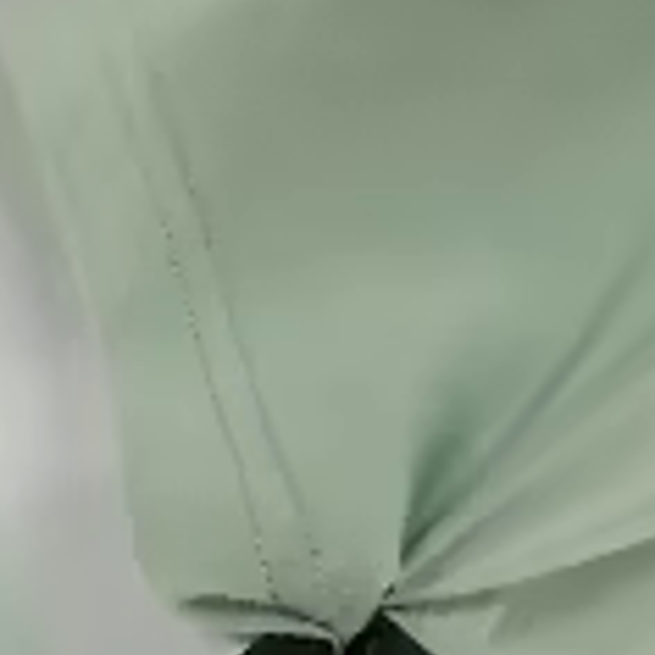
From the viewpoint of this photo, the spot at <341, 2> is 22 cm away.
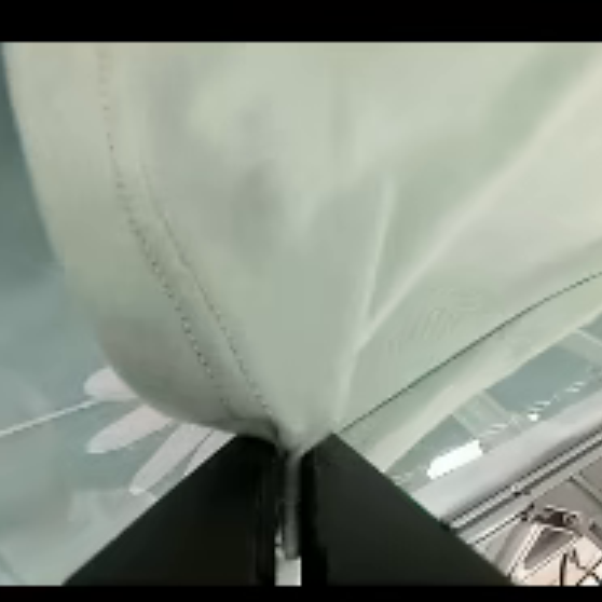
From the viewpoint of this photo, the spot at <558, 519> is 48 cm away.
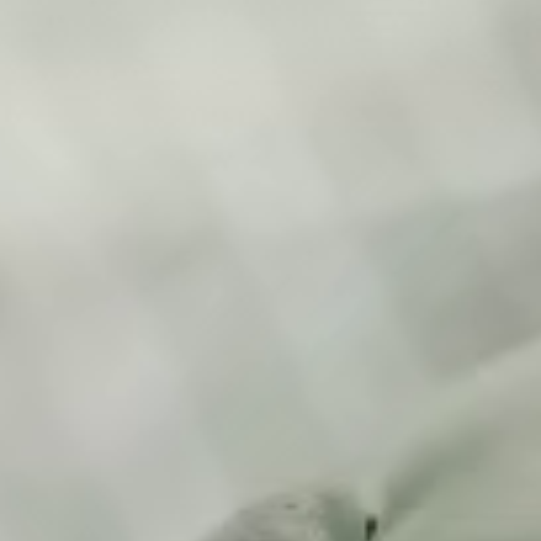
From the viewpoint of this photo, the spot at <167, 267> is 44 cm away.
